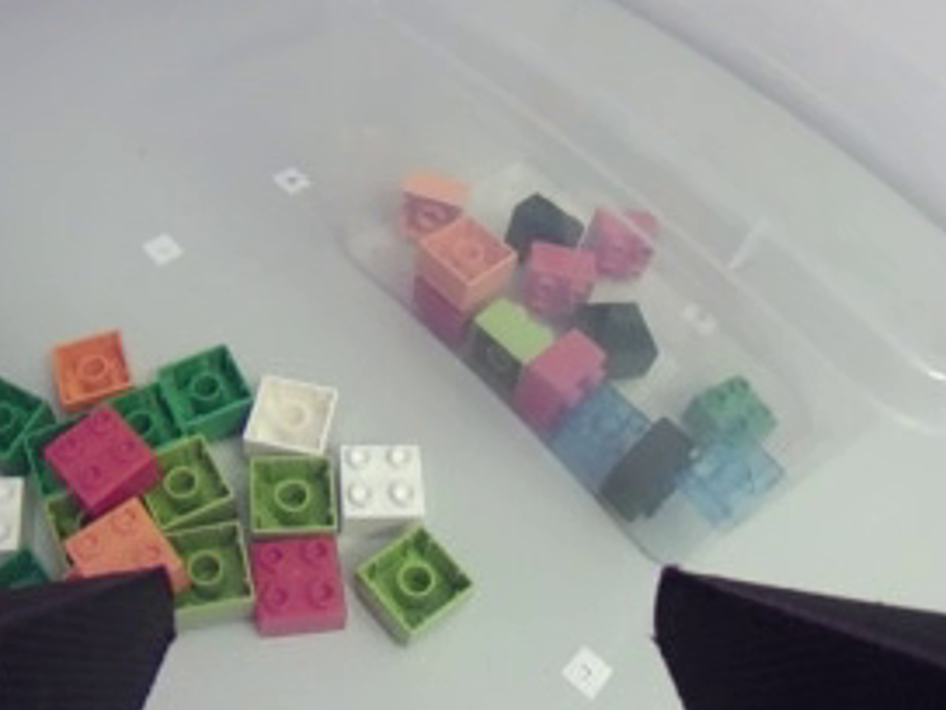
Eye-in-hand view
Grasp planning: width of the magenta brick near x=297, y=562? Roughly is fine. 3 cm
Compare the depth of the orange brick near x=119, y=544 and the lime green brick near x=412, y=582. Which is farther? The lime green brick
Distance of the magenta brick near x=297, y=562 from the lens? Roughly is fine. 28 cm
